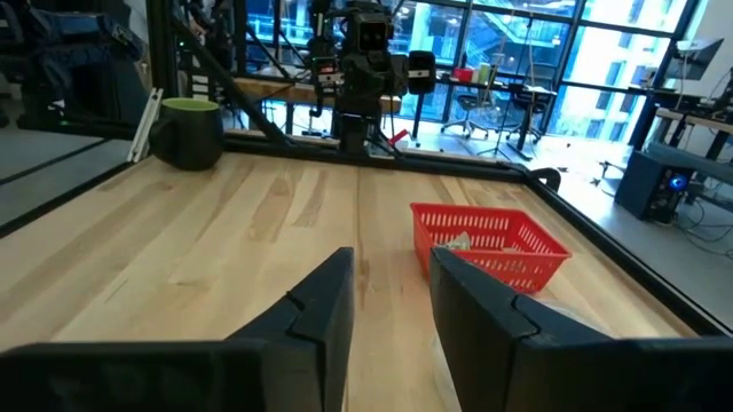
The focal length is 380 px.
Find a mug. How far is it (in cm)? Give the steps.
Pixel: (187, 131)
Endpoints: (186, 98), (186, 169)
Size in the image = 169 - 98 = 71 px
Physical size ~ 11.4 cm
Depth = focal length * physical size / size in the image = 380 * 11.4 / 71 = 61.0 cm
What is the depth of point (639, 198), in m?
2.837
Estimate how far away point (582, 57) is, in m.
3.805
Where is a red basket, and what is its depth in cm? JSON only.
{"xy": [515, 262], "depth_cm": 37.8}
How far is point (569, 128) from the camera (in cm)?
402.2
